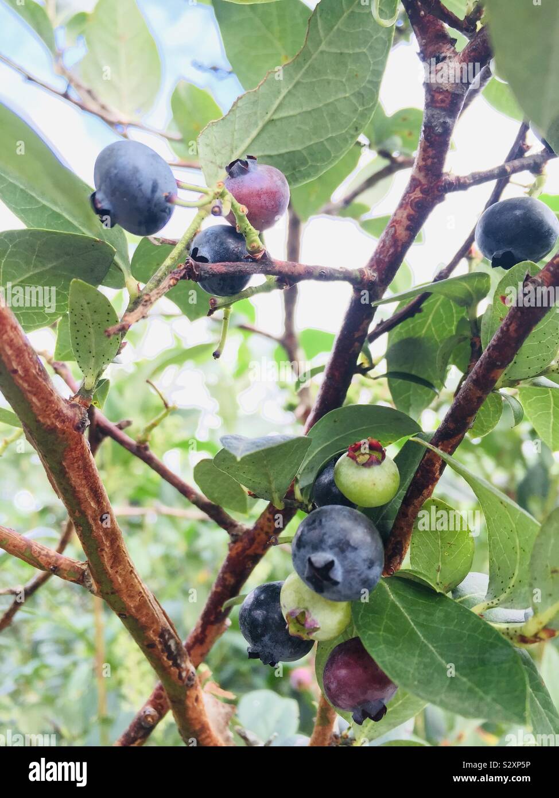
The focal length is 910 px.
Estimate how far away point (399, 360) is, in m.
0.19
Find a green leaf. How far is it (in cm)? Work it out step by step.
Position in the image: (442, 651)
Opposite edges: (354, 601), (524, 709)
Apparent size = sqrt((524 - 354)**2 + (709 - 601)**2) = 201 px
Real size ~ 2.9 cm
Distance = focal length * real size / apparent size = 910 * 2.9 / 201 = 13.1 cm
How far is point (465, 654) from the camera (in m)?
0.13
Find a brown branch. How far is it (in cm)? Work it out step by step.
Position in the image: (335, 368)
Opposite edges: (139, 743), (485, 55)
Apparent size = sqrt((485 - 139)**2 + (743 - 55)**2) = 770 px
Real size ~ 14.3 cm
Distance = focal length * real size / apparent size = 910 * 14.3 / 770 = 16.9 cm
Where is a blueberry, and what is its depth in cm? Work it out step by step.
Position in the image: (338, 553)
Opposite edges: (313, 510), (361, 595)
Apparent size = sqrt((361 - 313)**2 + (595 - 510)**2) = 98 px
Real size ~ 1.5 cm
Distance = focal length * real size / apparent size = 910 * 1.5 / 98 = 13.9 cm
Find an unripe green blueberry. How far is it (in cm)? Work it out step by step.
Position in the image: (311, 611)
Opposite edges: (280, 592), (343, 630)
Apparent size = sqrt((343 - 280)**2 + (630 - 592)**2) = 74 px
Real size ~ 1.1 cm
Distance = focal length * real size / apparent size = 910 * 1.1 / 74 = 13.5 cm
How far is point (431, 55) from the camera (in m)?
0.15
